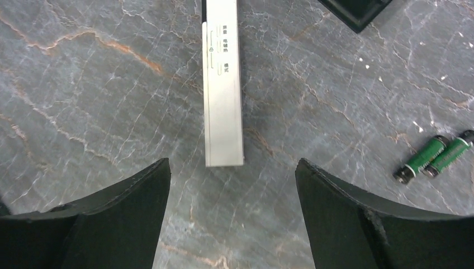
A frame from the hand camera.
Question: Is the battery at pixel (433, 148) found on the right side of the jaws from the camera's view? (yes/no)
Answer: Yes

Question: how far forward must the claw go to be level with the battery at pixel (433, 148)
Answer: 17 mm

